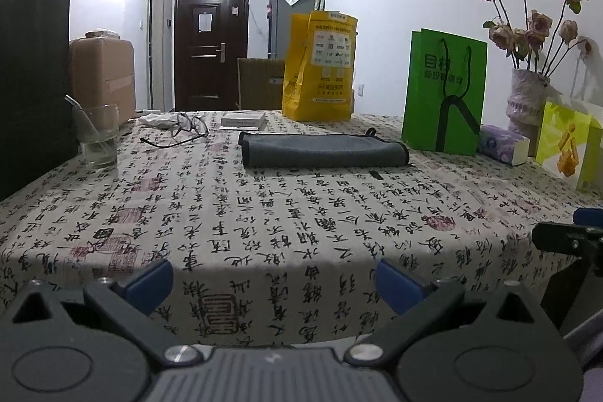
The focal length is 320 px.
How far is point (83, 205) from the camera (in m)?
0.35
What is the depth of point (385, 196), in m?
0.42
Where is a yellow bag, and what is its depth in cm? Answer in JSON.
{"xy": [319, 66], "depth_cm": 78.7}
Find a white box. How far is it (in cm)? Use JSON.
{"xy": [243, 121], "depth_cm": 75.3}
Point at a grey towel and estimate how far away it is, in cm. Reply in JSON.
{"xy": [326, 151], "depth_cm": 51.5}
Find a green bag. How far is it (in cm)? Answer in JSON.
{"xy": [444, 92], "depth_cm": 59.7}
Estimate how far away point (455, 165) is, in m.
0.56
